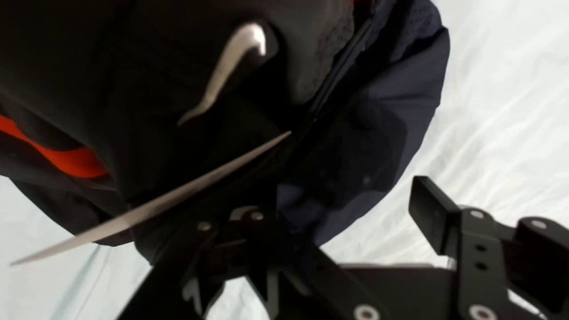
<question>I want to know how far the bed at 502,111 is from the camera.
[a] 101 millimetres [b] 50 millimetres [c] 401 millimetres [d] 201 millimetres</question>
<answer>c</answer>
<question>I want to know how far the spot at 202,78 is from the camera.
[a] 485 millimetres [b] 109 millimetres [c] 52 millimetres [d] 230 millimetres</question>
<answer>b</answer>
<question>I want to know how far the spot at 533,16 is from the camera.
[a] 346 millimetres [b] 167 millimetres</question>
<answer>a</answer>
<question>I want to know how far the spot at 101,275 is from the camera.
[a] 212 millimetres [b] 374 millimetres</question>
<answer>b</answer>
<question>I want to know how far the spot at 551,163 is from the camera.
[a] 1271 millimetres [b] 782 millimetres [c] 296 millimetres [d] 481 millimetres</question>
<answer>d</answer>
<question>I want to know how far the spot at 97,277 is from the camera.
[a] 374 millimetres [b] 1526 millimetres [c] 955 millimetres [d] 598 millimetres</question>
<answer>a</answer>
